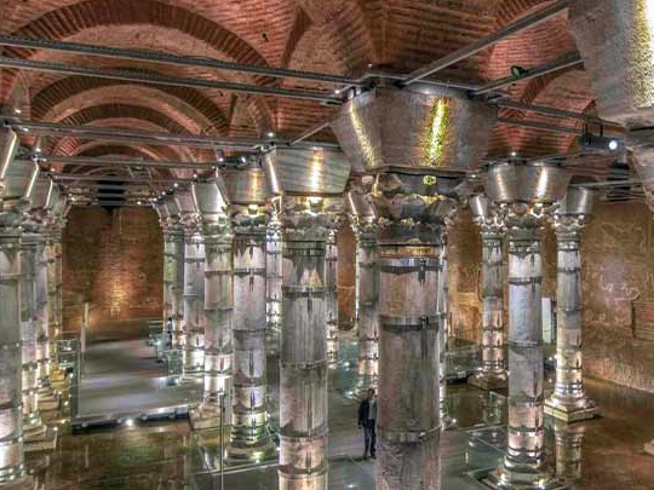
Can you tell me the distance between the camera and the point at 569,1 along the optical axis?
3.22 metres

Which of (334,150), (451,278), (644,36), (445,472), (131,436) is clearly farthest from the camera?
(451,278)

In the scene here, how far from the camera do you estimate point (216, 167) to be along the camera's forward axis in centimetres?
1116

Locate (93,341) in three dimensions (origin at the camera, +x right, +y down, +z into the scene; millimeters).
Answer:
(-7367, 3321, 24279)

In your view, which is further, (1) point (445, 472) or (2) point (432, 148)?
(1) point (445, 472)

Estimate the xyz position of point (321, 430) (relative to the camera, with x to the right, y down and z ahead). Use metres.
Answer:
(-0.05, 2.39, 8.73)

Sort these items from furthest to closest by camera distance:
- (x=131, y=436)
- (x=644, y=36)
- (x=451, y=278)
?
1. (x=451, y=278)
2. (x=131, y=436)
3. (x=644, y=36)

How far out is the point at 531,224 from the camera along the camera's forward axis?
10784 millimetres

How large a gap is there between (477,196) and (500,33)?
10769mm

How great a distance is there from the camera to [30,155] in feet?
34.2

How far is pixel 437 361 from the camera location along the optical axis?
18.4 ft

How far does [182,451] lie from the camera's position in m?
12.9

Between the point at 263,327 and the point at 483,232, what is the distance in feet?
23.2

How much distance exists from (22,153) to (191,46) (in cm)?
271

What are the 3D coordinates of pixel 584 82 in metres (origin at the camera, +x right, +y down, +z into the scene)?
(3.58, -2.26, 9.19)

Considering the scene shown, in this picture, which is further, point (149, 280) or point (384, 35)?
point (149, 280)

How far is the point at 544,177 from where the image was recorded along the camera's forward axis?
34.2ft

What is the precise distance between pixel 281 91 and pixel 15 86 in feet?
13.8

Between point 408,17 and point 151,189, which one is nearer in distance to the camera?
point 408,17

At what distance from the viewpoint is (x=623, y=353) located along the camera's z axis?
16.7m

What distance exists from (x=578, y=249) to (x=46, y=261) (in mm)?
11744

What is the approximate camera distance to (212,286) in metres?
14.5

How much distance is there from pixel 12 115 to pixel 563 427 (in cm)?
1103
